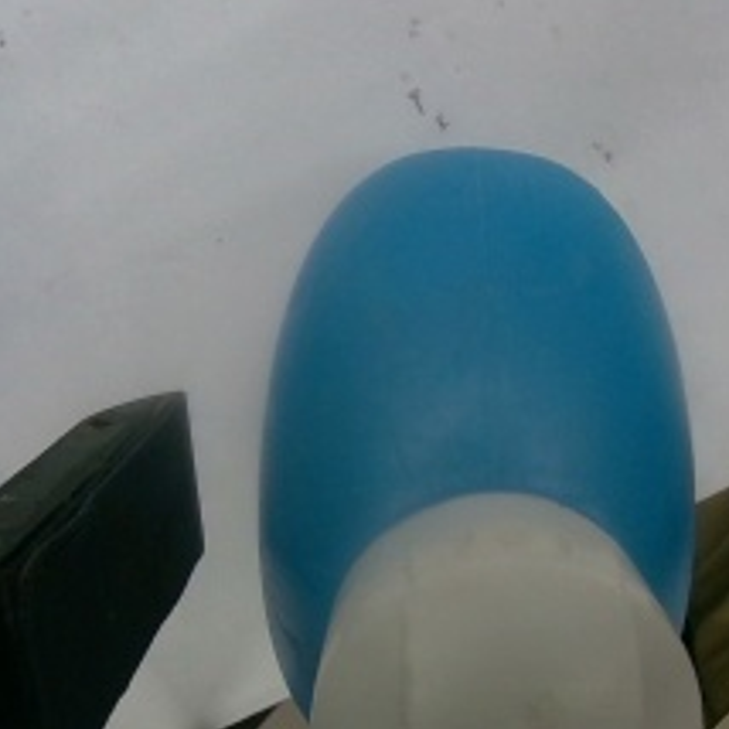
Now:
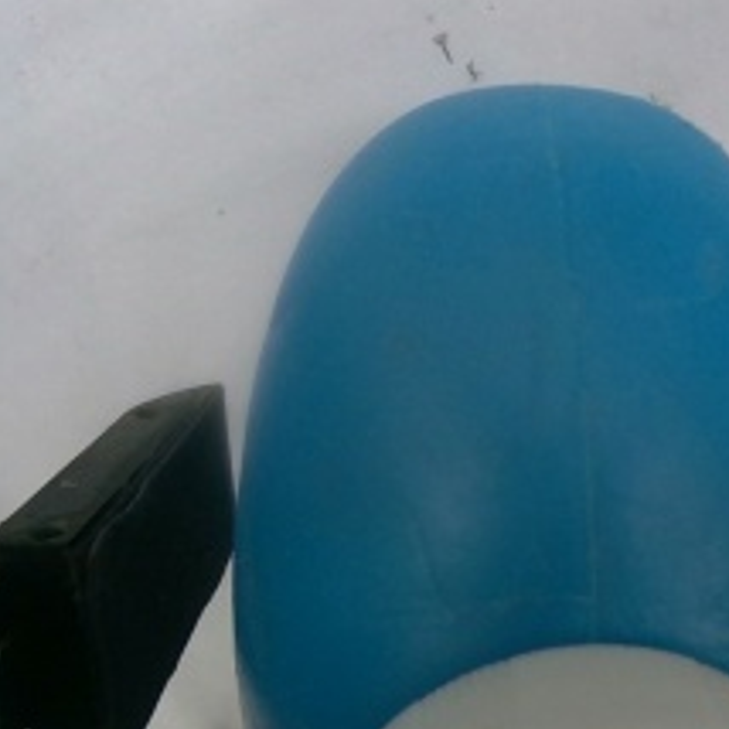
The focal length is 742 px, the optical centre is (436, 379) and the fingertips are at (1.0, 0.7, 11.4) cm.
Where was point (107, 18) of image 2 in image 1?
[123, 72]
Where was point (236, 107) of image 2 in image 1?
[236, 149]
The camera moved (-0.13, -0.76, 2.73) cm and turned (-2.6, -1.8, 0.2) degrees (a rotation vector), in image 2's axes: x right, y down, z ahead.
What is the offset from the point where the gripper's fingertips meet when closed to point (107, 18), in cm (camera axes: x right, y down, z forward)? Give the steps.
In image 1: (123, 72)
Lens distortion: small
Without the rotation = (123, 72) rotated by (2.6, 1.8, -0.2) degrees = (143, 37)
Disparity in x = 143 − 107 = 36 px
Pixels from centre = 143 − 436 = -293 px
Depth = (focal length × move right − pixels from centre × move ahead) ÷ disparity = (742 × (-0.13) − (-293) × 2.73) ÷ 36 = (-96.46 − (-799.89)) ÷ 36 = 703.43 ÷ 36 = 19.5 cm
Right of the camera = (x − centre x) × depth ÷ focal length = (107 − 436) × 19.5 ÷ 742 = -8.6 cm
Down from the camera = (y − centre y) × depth ÷ focal length = (18 − 379) × 19.5 ÷ 742 = -9.5 cm
From the fingertips = (right, down, depth) − fingertips = (-8.6, -9.5, 19.5) − (1.0, 0.7, 11.4) = (-9.6, -10.2, 8.1) cm
Would the fingertips close on that exact spot? no
